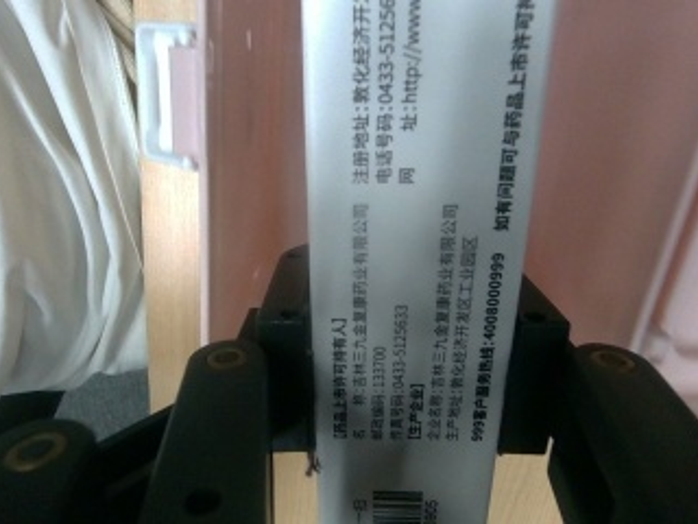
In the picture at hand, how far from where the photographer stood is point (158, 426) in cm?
7.0

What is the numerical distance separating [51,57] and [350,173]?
266 mm

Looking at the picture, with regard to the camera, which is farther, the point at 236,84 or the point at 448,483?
the point at 236,84

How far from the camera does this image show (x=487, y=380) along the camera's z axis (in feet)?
0.24

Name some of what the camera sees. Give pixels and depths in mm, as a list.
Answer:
- white carton [417, 219]: 65 mm

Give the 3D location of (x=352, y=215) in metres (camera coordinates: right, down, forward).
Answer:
(0.000, -0.006, 0.065)

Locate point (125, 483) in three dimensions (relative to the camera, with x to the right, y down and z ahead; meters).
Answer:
(-0.031, 0.030, 0.064)

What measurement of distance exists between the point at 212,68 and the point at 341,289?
0.347 ft

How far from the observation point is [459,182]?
6.3 cm

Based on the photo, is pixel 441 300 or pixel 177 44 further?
pixel 177 44

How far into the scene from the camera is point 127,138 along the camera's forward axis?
0.28 meters

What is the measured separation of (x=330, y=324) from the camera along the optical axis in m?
0.07

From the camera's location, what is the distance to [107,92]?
272 millimetres

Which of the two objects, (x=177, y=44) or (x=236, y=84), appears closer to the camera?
(x=177, y=44)

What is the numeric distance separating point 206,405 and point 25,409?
51.3 centimetres

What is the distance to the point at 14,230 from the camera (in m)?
0.26

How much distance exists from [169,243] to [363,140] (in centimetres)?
25.6

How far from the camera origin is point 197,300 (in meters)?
0.31
